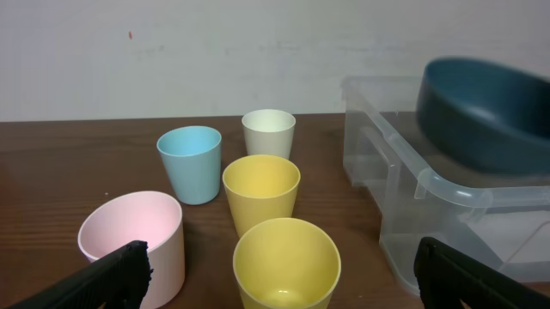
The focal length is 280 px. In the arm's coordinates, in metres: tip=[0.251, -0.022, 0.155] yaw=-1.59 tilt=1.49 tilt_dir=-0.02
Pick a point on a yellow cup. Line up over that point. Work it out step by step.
Yellow cup: pixel (286, 263)
Going straight down, the gripper lands: below the picture
Error right in the picture ≈ 0.014 m
Error up in the picture ≈ 0.094 m
Picture right, in the arm's axes = (cos(yaw), sin(yaw)) = (cos(-1.59), sin(-1.59)) = (-0.019, -1.000)
Picture up, in the arm's axes = (-sin(yaw), cos(yaw)) = (1.000, -0.019)
Move = error right * picture right + error up * picture up = 0.014 * (-0.019, -1.000) + 0.094 * (1.000, -0.019) = (0.094, -0.016) m
New position = tip + move = (0.251, -0.022) + (0.094, -0.016) = (0.345, -0.038) m
Distance to move = sqrt(0.094^2 + (-0.016)^2) = 0.095 m
Lined up to begin with (within 0.02 m)? 0.095 >= 0.02, so no
